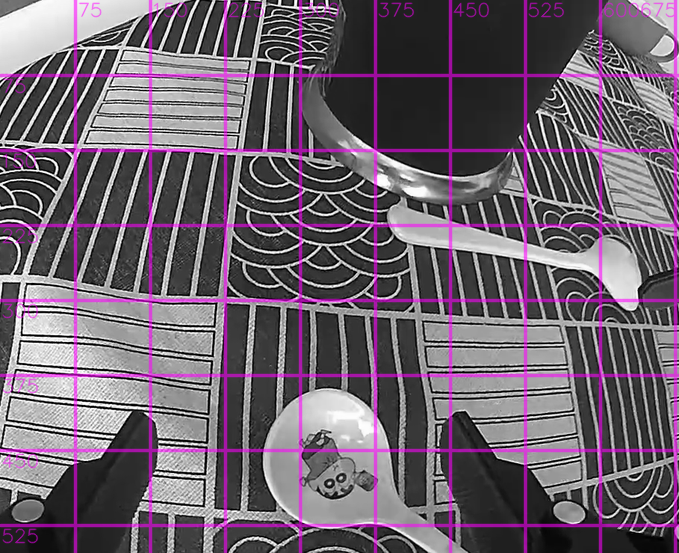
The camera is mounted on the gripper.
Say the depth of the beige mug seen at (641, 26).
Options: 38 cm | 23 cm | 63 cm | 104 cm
38 cm
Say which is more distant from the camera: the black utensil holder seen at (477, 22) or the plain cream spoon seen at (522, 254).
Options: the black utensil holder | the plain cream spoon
the plain cream spoon
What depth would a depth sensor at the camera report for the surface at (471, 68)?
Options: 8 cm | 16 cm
16 cm
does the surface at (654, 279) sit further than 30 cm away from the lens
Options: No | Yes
No
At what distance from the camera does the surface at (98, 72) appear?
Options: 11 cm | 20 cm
20 cm
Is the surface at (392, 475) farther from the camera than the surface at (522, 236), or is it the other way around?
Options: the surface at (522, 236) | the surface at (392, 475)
the surface at (522, 236)
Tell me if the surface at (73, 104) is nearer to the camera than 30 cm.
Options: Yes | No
Yes
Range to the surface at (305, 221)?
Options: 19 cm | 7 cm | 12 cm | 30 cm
19 cm
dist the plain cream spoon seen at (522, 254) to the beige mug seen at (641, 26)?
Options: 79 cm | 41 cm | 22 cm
41 cm
